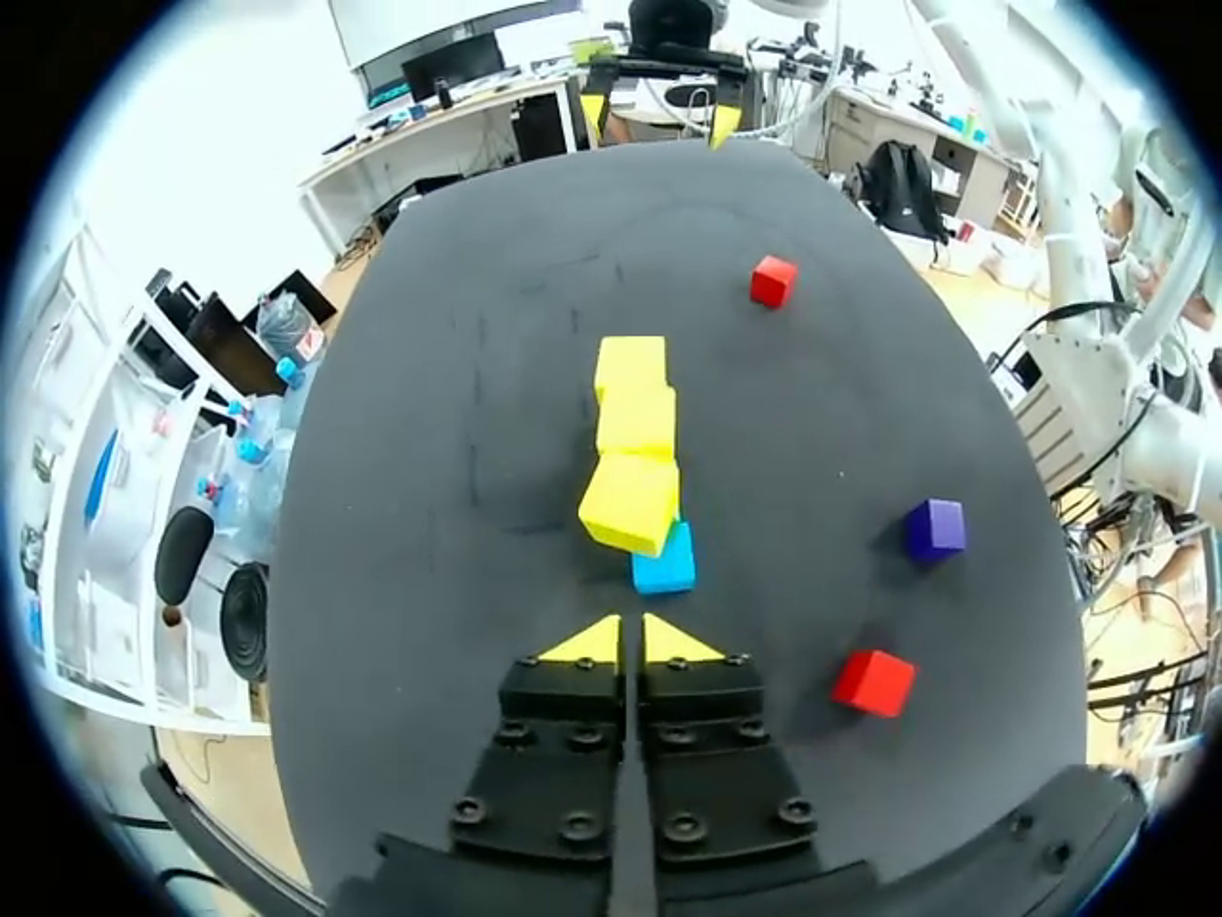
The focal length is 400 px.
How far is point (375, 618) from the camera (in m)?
0.22
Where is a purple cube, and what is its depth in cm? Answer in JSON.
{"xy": [936, 524], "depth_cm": 18.5}
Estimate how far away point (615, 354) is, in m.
0.18
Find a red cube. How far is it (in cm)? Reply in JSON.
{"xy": [875, 679], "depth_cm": 15.4}
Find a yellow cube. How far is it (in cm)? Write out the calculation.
Location: (631, 501)
Edges: (587, 491), (674, 511)
Span in the image = sqrt((674 - 587)^2 + (511 - 491)^2) = 89 px
Real span ≈ 3.3 cm
Distance from the camera = focal length * real span / span in the image = 400 * 3.3 / 89 = 14.8 cm
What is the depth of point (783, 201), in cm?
40.1
